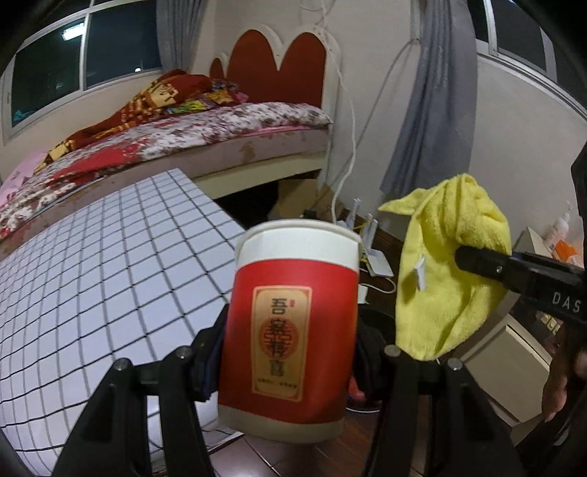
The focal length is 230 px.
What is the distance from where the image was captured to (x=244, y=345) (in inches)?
2.87

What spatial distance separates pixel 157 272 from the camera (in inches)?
9.55

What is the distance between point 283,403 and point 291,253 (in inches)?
2.09

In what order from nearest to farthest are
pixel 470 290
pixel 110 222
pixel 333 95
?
1. pixel 470 290
2. pixel 110 222
3. pixel 333 95

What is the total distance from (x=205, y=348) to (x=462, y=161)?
723 mm

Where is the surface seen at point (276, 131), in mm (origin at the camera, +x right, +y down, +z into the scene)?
(-38, -440, 750)

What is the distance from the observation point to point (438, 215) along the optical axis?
0.125 meters

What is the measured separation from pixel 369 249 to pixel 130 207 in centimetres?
86.4

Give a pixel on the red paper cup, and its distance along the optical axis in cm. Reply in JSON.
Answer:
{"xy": [293, 323], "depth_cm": 7.1}

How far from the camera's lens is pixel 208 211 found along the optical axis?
34.6cm

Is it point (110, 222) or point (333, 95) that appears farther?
point (333, 95)

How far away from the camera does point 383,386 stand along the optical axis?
0.204 feet

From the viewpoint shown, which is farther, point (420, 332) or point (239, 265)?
point (420, 332)

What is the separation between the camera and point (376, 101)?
0.709 metres

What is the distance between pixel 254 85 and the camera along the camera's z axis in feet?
3.666

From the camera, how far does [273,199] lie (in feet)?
3.588

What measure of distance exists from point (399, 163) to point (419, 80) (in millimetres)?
294

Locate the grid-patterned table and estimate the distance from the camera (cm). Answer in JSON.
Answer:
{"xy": [109, 264], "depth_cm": 24.7}

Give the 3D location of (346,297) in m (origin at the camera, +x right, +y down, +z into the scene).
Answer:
(0.022, 0.017, 0.080)
